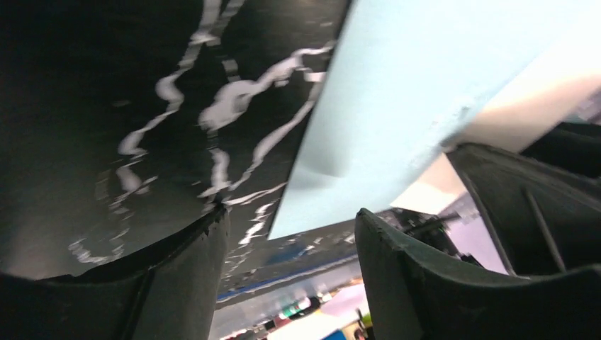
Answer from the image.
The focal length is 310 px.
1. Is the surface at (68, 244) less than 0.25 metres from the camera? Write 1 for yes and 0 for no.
1
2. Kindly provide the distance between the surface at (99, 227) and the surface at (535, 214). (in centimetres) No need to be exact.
19 centimetres.
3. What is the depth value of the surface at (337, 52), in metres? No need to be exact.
0.09 metres.
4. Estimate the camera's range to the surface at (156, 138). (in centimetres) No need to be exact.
9 centimetres.
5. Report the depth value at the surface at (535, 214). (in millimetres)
145 millimetres.
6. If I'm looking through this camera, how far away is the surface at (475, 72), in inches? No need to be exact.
5 inches.
